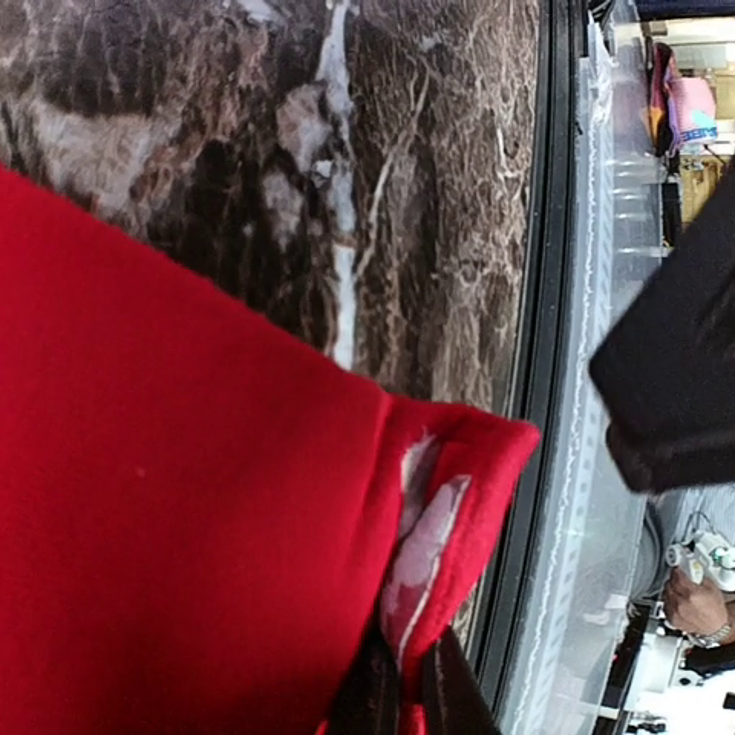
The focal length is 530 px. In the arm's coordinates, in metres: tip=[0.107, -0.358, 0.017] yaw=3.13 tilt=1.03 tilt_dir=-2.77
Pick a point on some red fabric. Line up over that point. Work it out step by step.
Red fabric: pixel (163, 489)
Where the gripper would land: (371, 630)
Error right in the picture ≈ -0.046 m
Error up in the picture ≈ 0.043 m
Picture right, in the arm's axes = (cos(yaw), sin(yaw)) = (cos(3.13), sin(3.13)) = (-1.000, 0.012)
Picture up, in the arm's axes = (-sin(yaw), cos(yaw)) = (-0.012, -1.000)
Move = error right × picture right + error up × picture up = -0.046 × (-1.000, 0.012) + 0.043 × (-0.012, -1.000) = (0.045, -0.044) m
Goal = tip + move = (0.107, -0.358) + (0.045, -0.044) = (0.152, -0.402) m
Distance to move = √(0.045² + (-0.044)²) = 0.063 m
Lined up before moving (within 0.02 m)? 0.063 ≥ 0.02, so no
